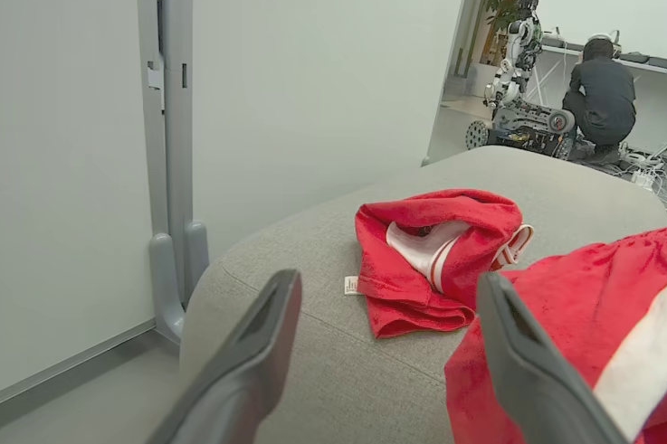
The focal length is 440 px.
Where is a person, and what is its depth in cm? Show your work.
Location: (596, 88)
Edge pixels: (573, 113), (634, 78)
Span in the image = √((634 - 573)² + (113 - 78)²) = 70 px
Real span ≈ 41.4 cm
Depth = focal length × real span / span in the image = 440 × 41.4 / 70 = 260.2 cm
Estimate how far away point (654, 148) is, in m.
3.451
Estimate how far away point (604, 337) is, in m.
0.166
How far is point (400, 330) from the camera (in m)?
0.410
